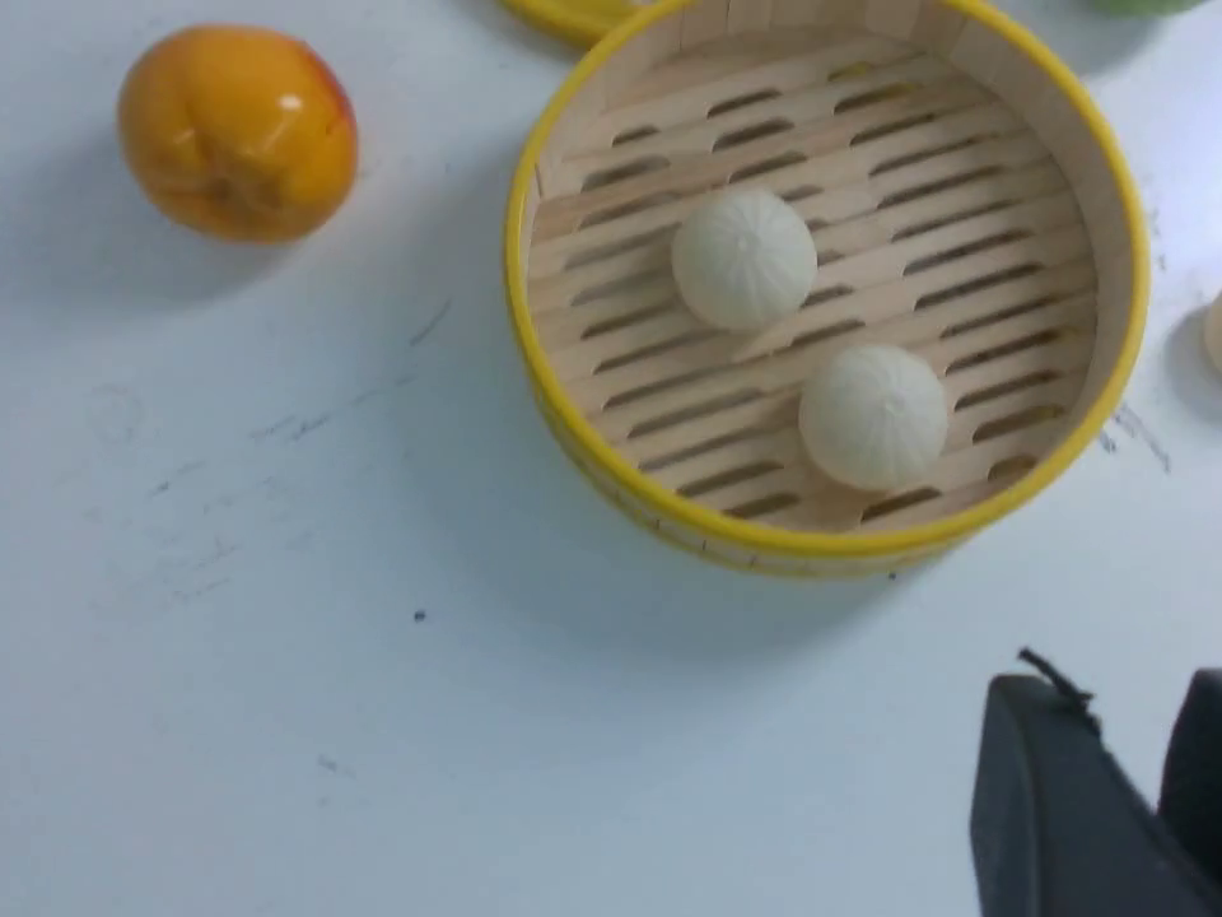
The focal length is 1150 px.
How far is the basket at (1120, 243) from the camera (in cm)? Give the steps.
True size ≈ 21.9 cm
Opposite edges: (505, 288), (1150, 288)
Size in the image = 1150 − 505 = 645 px
Depth = focal length × true size ÷ size in the image = 1150 × 21.9 ÷ 645 = 39.0 cm
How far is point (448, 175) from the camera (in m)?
0.47
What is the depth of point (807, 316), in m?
0.43
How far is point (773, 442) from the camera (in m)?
0.42
